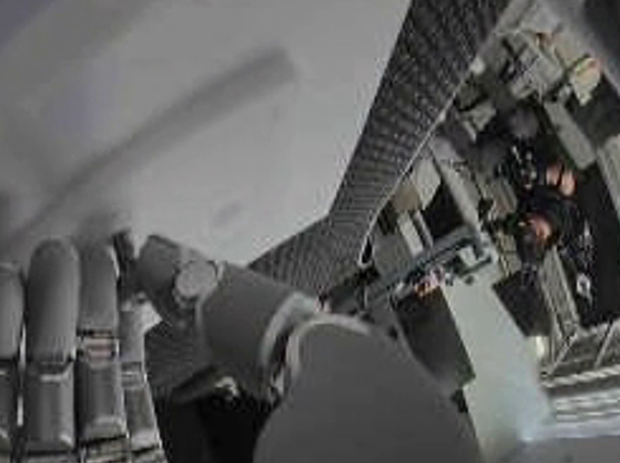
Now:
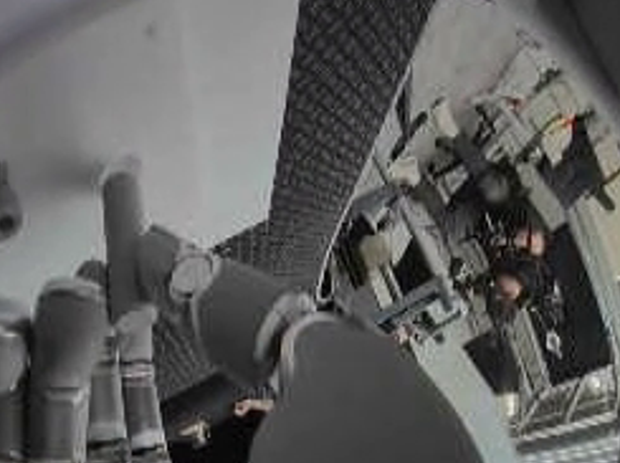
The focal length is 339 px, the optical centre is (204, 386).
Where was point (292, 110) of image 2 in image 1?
[367, 132]
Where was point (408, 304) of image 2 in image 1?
[439, 251]
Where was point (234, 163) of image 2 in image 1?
[312, 182]
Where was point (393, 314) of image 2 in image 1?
[423, 262]
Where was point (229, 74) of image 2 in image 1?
[323, 120]
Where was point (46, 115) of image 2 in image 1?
[173, 182]
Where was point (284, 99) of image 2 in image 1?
[362, 125]
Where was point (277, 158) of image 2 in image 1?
[346, 167]
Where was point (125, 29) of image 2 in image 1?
[252, 103]
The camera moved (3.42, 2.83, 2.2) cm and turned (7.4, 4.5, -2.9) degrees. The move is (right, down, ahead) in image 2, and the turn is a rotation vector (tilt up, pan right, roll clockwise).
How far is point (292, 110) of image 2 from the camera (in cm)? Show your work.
In image 1: (367, 132)
Lens distortion: too large to triangulate
Estimated depth ≈ 14.8 cm
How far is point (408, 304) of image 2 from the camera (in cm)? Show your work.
In image 1: (439, 251)
Lens distortion: too large to triangulate
Estimated depth ≈ 106.8 cm
